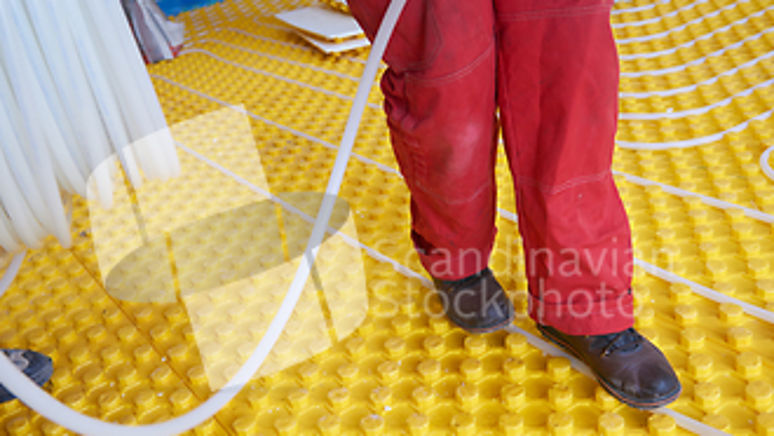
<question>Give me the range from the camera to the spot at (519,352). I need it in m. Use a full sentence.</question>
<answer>From where the picture was taken, the spot at (519,352) is about 1.37 m away.</answer>
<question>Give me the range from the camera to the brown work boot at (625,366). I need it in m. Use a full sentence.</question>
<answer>From where the picture was taken, the brown work boot at (625,366) is about 1.22 m away.</answer>
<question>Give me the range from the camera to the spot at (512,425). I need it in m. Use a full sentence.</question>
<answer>From where the picture was taken, the spot at (512,425) is about 1.23 m away.</answer>
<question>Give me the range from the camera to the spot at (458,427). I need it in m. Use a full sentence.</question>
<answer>From where the picture was taken, the spot at (458,427) is about 1.25 m away.</answer>
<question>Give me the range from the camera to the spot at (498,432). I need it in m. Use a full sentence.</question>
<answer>From where the picture was taken, the spot at (498,432) is about 1.24 m away.</answer>
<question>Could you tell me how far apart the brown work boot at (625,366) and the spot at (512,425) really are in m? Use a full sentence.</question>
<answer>The actual distance between the brown work boot at (625,366) and the spot at (512,425) is close to 0.19 m.</answer>
